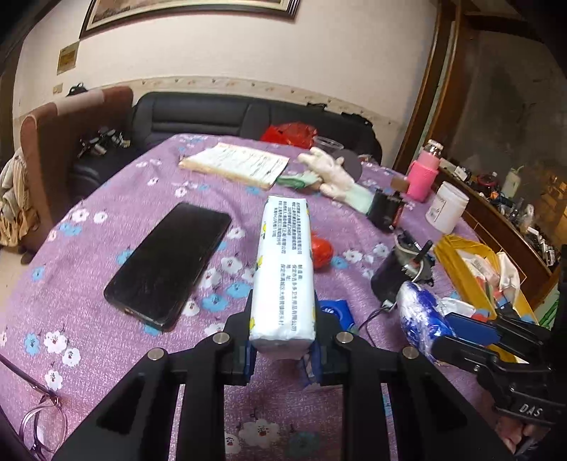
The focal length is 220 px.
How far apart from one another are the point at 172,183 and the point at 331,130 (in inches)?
54.27

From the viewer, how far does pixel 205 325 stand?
15.9 cm

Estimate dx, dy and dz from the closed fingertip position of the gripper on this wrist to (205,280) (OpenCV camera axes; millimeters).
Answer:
(-72, 5, 62)

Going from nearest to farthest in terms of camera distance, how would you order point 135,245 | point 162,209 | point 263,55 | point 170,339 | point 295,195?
point 170,339
point 135,245
point 162,209
point 295,195
point 263,55

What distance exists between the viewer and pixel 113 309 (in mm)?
139

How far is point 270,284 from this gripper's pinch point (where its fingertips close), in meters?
0.05

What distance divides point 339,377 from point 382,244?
268 mm

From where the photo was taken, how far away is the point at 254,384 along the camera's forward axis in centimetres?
13.1

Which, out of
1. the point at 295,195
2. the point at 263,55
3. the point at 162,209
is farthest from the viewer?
the point at 263,55

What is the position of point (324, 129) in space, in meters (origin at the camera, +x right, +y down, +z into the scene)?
(0.294, -0.764, 1.380)

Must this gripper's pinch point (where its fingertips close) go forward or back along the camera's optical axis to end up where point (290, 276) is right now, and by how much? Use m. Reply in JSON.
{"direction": "back", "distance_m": 0.049}

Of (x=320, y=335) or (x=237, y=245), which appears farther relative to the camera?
(x=237, y=245)

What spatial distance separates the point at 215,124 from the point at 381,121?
134.6 cm

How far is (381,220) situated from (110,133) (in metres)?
1.51

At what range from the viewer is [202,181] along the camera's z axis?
34.4 centimetres

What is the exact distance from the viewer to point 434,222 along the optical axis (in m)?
0.43

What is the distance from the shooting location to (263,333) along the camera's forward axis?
2.68 inches

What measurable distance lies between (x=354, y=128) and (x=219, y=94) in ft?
3.34

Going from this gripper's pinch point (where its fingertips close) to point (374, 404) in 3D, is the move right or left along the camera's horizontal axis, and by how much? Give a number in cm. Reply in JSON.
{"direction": "right", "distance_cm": 2.6}

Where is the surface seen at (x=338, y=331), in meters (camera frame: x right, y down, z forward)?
(0.024, 0.039, 0.084)

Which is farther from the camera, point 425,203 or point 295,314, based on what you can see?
point 425,203

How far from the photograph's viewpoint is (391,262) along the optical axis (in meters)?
0.21

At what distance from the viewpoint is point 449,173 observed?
99.2 cm

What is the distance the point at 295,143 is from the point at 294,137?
67 mm

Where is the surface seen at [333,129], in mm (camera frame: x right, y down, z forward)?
(362, -775, 1391)

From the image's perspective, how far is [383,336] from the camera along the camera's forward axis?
0.18m

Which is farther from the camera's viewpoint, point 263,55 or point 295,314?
point 263,55
